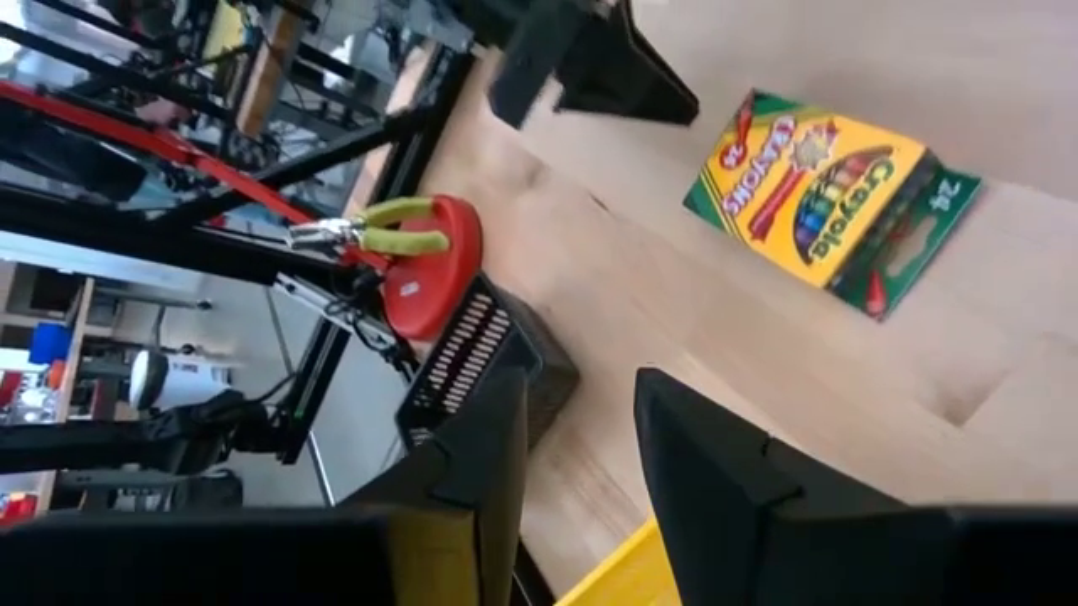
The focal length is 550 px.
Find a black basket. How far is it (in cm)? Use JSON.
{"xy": [496, 335], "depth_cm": 43.5}
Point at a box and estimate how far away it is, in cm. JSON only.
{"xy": [826, 191], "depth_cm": 24.8}
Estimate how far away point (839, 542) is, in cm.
4.7
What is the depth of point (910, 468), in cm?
22.6
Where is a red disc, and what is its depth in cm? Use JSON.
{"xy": [428, 278], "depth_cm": 51.6}
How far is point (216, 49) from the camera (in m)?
1.996
